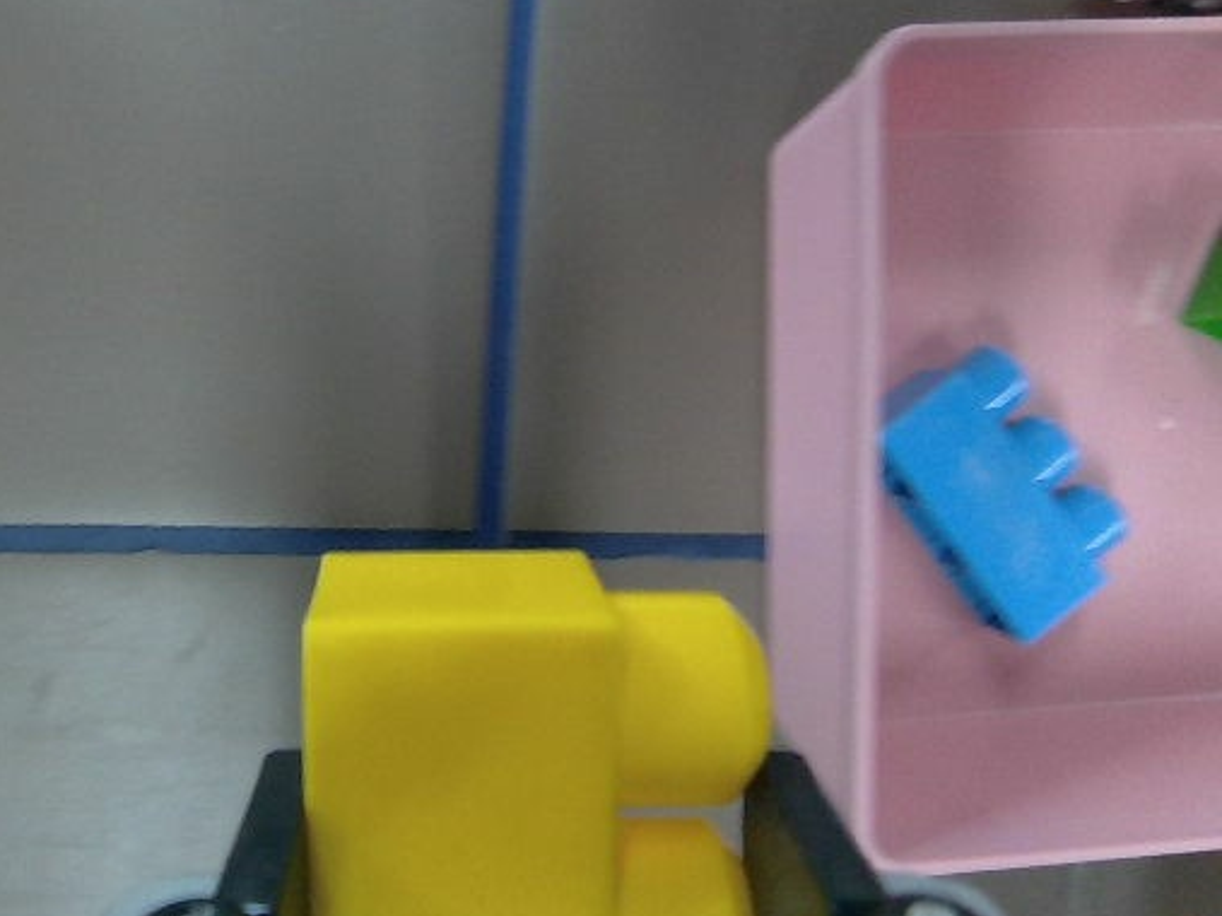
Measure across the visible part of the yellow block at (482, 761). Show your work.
Physical size ~ 5.6 cm
Edge pixels: (307, 761), (758, 761)
Apparent size = 758 - 307 = 451 px
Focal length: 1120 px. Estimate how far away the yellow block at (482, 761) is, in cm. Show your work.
Distance from the camera = focal length * physical size / apparent size = 1120 * 5.6 / 451 = 13.9 cm
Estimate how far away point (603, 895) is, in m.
0.133
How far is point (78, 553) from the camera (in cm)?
40.2
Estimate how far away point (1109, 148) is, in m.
0.425
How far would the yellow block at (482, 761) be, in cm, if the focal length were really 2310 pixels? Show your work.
Distance from the camera = focal length * physical size / apparent size = 2310 * 5.6 / 451 = 28.7 cm
